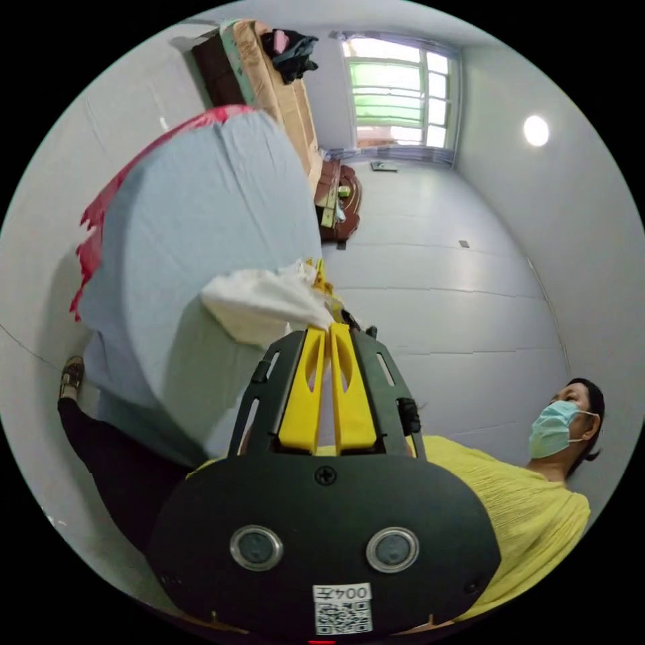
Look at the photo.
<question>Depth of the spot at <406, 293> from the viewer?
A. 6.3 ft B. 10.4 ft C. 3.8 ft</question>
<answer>A</answer>
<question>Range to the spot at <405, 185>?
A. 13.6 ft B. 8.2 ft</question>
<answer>B</answer>
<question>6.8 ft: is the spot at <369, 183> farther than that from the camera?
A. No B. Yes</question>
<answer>B</answer>
